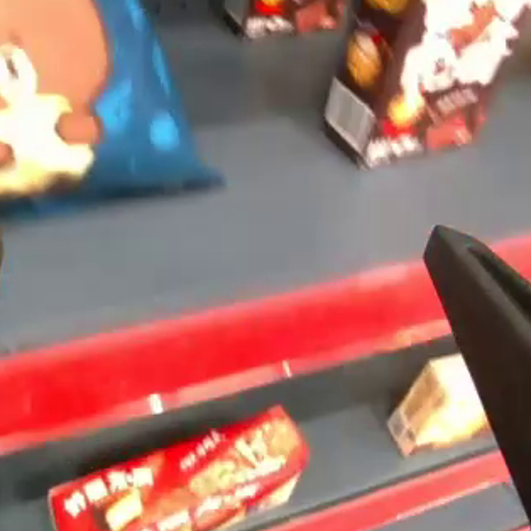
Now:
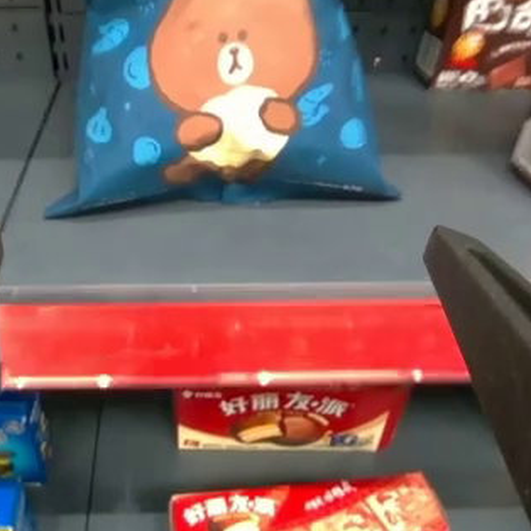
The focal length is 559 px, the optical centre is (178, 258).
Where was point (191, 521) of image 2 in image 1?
[74, 511]
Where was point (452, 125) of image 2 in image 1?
[266, 82]
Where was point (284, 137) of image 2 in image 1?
[88, 149]
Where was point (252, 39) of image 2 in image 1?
[28, 41]
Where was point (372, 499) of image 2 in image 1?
[241, 442]
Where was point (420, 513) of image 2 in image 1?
[283, 444]
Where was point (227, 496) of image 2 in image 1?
[104, 475]
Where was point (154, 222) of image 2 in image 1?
out of view
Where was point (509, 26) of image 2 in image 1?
out of view
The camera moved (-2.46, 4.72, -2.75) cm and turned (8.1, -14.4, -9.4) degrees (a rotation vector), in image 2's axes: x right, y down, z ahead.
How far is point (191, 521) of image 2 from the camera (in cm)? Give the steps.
Match in image 1: (74, 511)
Lens distortion: small
Corrected for the turn = (74, 511) rotated by (-8.1, 14.4, 9.4) degrees = (164, 595)
Disparity in y = 595 − 521 = 74 px
Pixels from centre = 595 − 258 = 337 px
Depth = (focal length × move down − pixels from centre × move ahead) ÷ disparity = (559 × 4.72 − 337 × (-2.75)) ÷ 74 = (2638.48 − (-926.75)) ÷ 74 = 3565.23 ÷ 74 = 48.2 cm
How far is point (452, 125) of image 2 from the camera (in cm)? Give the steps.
Match in image 1: (266, 82)
Lens distortion: small
Corrected for the turn = (266, 82) rotated by (-8.1, 14.4, 9.4) degrees = (437, 184)
Disparity in y = 184 − 125 = 59 px
Pixels from centre = 184 − 258 = -74 px
Depth = (focal length × move down − pixels from centre × move ahead) ÷ disparity = (559 × 4.72 − (-74) × (-2.75)) ÷ 59 = (2638.48 − 203.5) ÷ 59 = 2434.98 ÷ 59 = 41.3 cm
